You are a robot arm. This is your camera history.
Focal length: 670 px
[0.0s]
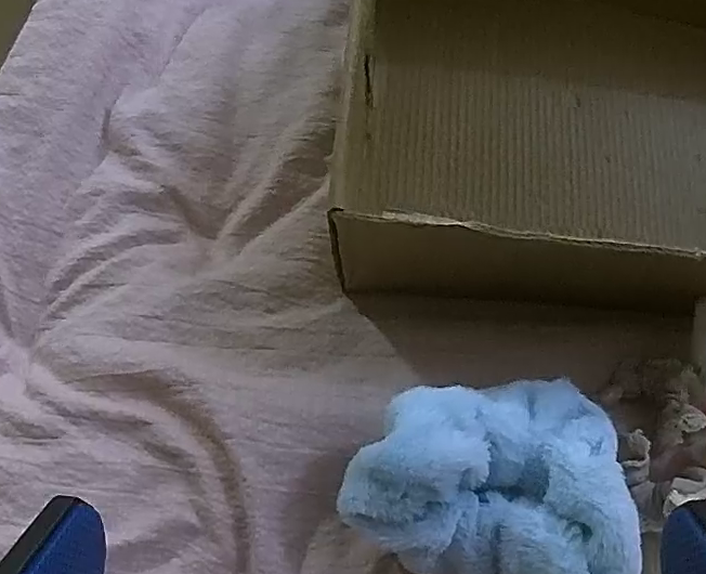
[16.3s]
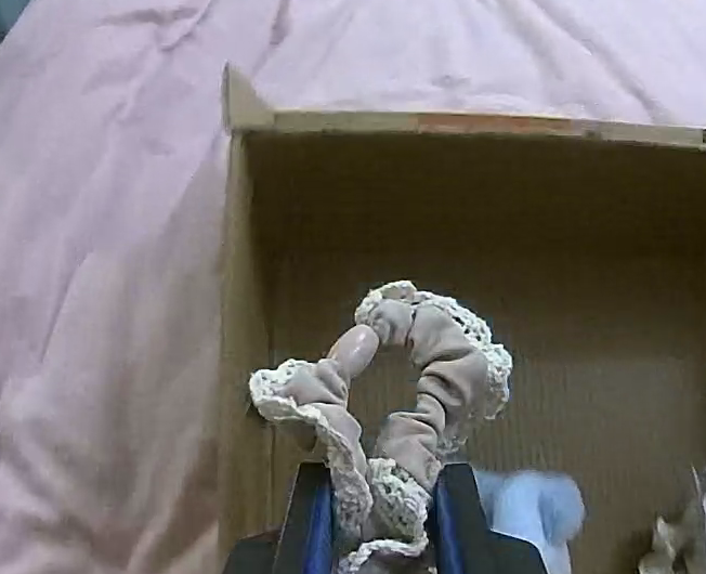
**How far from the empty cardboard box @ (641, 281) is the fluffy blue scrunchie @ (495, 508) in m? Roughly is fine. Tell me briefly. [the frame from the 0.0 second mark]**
They're about 0.10 metres apart.

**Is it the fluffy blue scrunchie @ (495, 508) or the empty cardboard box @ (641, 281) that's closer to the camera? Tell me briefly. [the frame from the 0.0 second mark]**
The fluffy blue scrunchie, by the look of it.

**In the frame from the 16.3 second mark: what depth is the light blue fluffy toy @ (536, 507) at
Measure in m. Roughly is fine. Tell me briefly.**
It's 0.21 metres away.

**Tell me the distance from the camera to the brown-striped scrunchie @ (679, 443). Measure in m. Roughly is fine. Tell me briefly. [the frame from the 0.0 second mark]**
0.22 metres.

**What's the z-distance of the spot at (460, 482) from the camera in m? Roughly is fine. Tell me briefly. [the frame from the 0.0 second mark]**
The depth is 0.19 metres.

